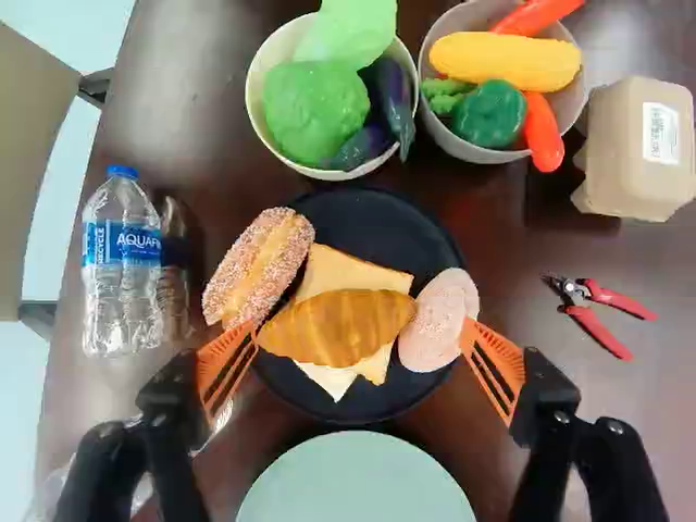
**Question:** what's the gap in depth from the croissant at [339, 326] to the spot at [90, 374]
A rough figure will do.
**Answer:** Approximately 0.08 m.

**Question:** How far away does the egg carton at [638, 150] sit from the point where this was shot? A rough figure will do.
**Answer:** 0.24 m.

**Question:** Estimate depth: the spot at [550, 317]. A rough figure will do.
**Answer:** That's 0.29 m.

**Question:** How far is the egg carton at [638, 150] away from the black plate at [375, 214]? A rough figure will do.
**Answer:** 0.26 m or so.

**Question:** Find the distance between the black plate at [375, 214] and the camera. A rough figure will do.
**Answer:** Around 0.29 m.

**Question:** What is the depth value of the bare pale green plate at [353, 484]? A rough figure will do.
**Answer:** It's 0.27 m away.

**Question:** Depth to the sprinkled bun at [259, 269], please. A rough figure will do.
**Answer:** Around 0.23 m.

